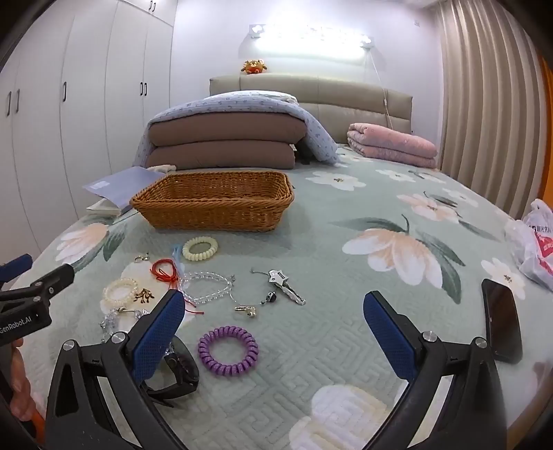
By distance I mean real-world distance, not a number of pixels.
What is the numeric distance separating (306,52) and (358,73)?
0.540 meters

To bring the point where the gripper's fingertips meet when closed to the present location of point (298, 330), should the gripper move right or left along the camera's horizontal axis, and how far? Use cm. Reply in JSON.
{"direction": "right", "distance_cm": 2.2}

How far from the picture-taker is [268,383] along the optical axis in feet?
0.474

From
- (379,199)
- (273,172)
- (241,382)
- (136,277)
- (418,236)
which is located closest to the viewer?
(241,382)

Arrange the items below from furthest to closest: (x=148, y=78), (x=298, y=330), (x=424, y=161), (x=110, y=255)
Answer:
(x=148, y=78) → (x=424, y=161) → (x=110, y=255) → (x=298, y=330)

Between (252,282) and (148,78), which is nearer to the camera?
(252,282)

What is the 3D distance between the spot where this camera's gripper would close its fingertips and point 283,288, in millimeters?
116

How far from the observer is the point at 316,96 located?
5.002 ft

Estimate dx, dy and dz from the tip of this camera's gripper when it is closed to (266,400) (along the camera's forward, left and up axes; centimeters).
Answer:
(0.1, 0.8, -9.9)

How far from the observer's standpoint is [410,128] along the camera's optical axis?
1.551 meters

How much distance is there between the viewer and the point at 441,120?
5.023 ft

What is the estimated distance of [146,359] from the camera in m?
0.061

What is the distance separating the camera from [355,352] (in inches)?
6.60

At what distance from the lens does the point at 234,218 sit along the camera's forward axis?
33.4 cm

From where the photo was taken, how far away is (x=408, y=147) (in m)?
1.125

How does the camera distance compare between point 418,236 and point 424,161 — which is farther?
point 424,161

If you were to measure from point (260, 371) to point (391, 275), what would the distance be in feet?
0.695

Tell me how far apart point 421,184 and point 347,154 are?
23.57 inches

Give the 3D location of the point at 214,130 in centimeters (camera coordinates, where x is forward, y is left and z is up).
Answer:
(70.9, 22.6, 37.5)

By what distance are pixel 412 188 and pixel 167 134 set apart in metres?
0.959

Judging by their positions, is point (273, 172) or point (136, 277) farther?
point (273, 172)

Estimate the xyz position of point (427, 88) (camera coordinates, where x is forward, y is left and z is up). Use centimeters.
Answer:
(142.0, -159.8, 150.3)

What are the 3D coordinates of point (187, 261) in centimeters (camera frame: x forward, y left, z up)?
(28.2, 12.5, -4.3)

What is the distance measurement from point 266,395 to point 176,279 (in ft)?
0.585

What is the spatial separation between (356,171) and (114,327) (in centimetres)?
89.6

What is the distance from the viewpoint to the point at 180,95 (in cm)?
169.9

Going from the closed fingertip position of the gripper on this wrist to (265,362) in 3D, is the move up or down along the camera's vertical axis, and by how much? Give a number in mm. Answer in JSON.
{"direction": "down", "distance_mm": 80}
